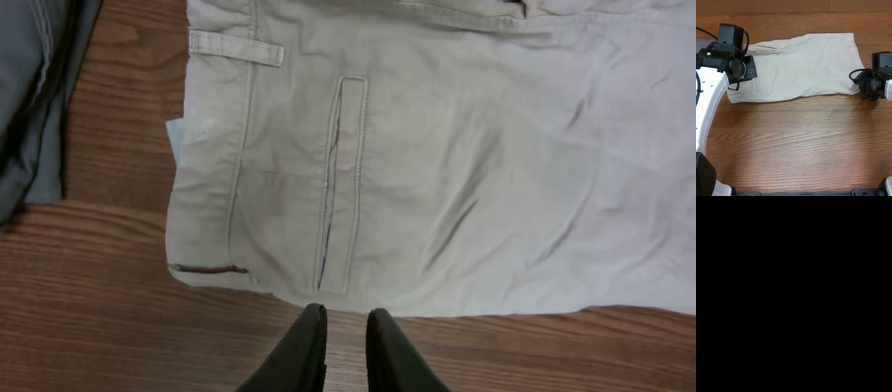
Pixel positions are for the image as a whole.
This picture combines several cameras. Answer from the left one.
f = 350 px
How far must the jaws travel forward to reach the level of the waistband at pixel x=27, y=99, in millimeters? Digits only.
131
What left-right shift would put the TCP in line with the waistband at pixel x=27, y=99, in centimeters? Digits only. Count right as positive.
-18.1
